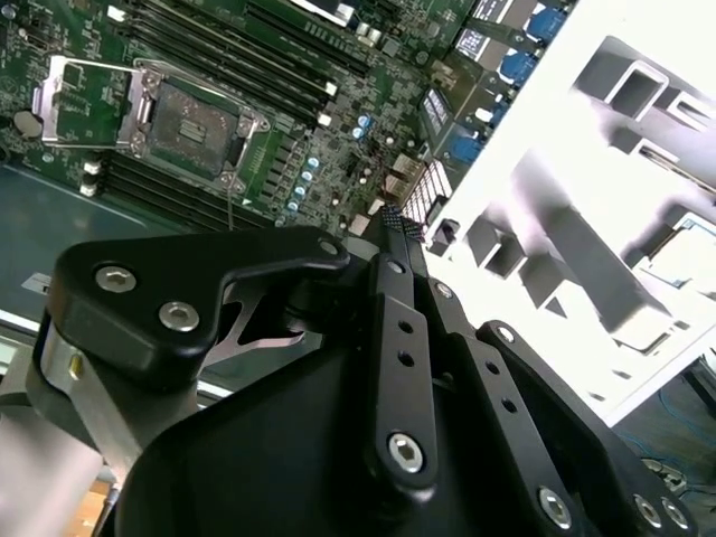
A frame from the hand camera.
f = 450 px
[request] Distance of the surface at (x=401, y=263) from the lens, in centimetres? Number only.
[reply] 12.3
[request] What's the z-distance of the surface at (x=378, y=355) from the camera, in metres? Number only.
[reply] 0.080
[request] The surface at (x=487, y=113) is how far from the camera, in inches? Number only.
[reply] 8.4
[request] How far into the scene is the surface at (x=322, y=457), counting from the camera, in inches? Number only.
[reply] 2.6
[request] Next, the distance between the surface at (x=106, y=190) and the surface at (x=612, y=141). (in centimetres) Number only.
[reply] 40.4
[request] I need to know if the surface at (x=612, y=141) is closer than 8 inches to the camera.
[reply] No.
